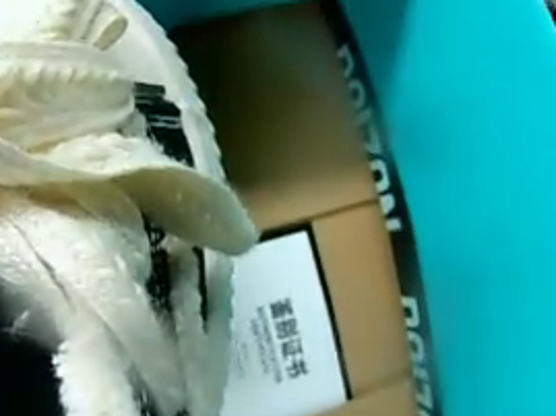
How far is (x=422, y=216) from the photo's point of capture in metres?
0.229

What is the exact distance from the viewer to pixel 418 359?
0.249m

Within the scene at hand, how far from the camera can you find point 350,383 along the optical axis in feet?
0.828

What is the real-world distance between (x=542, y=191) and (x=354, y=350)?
0.152m

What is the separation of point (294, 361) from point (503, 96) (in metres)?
0.183

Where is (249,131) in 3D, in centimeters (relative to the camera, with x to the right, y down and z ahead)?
(-1.6, -4.6, 25.9)

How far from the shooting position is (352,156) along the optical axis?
269 millimetres

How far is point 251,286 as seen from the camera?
249 mm

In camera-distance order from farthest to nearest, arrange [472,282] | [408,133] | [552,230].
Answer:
[408,133], [472,282], [552,230]

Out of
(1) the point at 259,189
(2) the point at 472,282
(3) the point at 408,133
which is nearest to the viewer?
(2) the point at 472,282

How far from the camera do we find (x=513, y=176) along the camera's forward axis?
166 mm

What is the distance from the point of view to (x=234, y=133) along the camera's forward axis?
0.845 ft

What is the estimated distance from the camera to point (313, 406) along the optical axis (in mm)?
246

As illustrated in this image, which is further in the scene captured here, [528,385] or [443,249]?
[443,249]

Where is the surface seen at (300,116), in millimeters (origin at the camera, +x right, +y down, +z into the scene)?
(15, -56, 266)

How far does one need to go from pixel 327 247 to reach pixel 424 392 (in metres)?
0.109

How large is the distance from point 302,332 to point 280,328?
0.046 ft

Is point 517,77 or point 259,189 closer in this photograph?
point 517,77

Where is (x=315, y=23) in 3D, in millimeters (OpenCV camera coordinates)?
(28, -123, 275)

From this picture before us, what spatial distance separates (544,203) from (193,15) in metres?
0.214

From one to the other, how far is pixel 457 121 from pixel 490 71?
33 millimetres

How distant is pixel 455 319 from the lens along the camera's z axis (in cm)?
21.6

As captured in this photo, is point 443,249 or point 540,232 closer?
point 540,232
